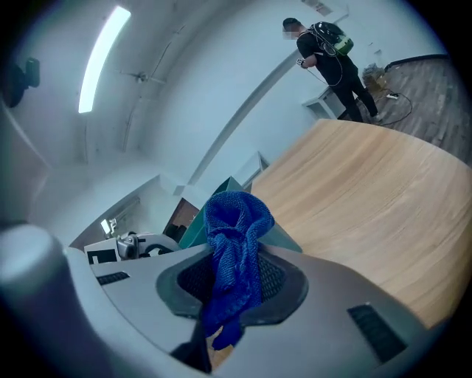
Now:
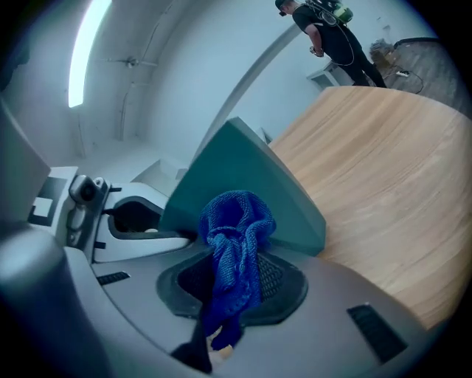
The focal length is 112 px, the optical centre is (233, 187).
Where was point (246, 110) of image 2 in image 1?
[245, 135]
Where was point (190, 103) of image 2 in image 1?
[193, 124]
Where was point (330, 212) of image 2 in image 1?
[307, 243]
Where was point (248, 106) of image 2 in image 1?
[247, 131]
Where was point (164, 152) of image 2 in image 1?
[164, 168]
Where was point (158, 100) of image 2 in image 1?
[163, 118]
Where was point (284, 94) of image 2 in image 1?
[280, 120]
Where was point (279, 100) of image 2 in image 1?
[275, 127]
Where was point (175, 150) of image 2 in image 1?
[175, 167]
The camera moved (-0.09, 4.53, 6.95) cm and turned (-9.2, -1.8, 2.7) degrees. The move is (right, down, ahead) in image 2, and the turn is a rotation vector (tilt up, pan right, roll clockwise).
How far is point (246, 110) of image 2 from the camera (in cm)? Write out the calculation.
Same point in image 1: (245, 135)
Lens distortion: too large to triangulate
Depth by eye ≈ 177.1 cm
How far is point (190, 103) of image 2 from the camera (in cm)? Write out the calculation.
Same point in image 1: (193, 124)
Lens distortion: too large to triangulate
Depth by eye ≈ 173.6 cm
